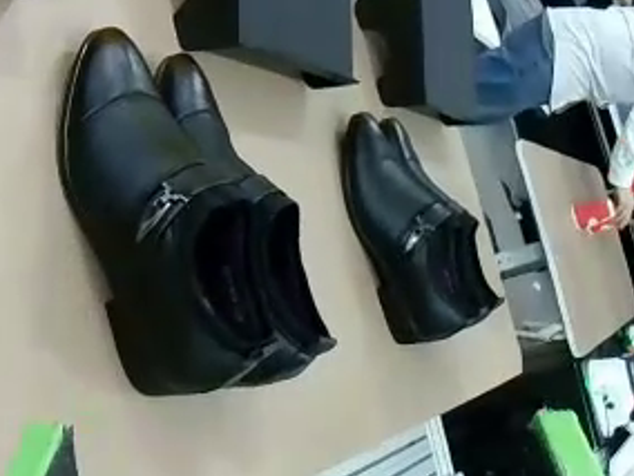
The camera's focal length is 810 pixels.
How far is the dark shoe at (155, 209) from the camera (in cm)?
55.0
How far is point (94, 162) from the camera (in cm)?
53.1
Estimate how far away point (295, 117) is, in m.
0.855
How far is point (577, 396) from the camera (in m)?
1.954
